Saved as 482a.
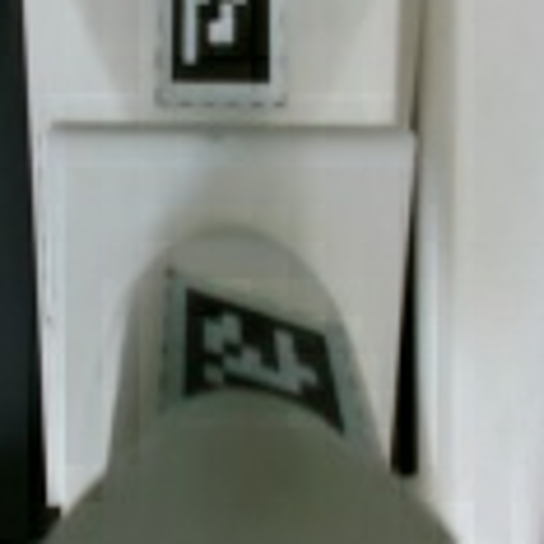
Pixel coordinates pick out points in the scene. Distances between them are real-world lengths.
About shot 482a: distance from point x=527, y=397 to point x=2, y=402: 128 mm
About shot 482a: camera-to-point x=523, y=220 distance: 160 mm
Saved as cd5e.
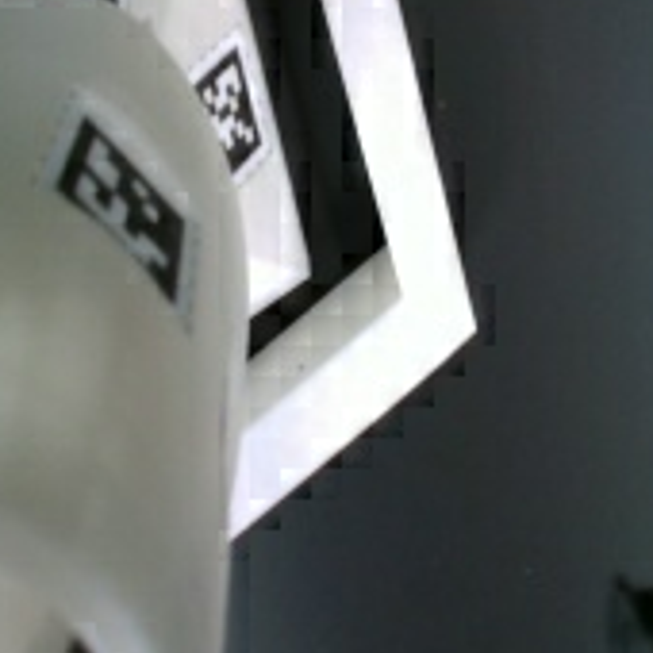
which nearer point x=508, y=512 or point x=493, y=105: Point x=493, y=105
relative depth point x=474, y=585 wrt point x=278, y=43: 62 mm
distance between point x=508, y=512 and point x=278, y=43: 151 mm
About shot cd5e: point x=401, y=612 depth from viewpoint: 274 mm
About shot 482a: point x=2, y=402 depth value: 187 mm
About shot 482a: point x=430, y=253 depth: 172 mm
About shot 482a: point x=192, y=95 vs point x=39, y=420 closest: Point x=192, y=95
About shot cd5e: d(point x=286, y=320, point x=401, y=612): 99 mm
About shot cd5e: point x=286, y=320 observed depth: 231 mm
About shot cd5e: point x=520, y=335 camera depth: 246 mm
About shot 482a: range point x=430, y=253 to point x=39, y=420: 101 mm
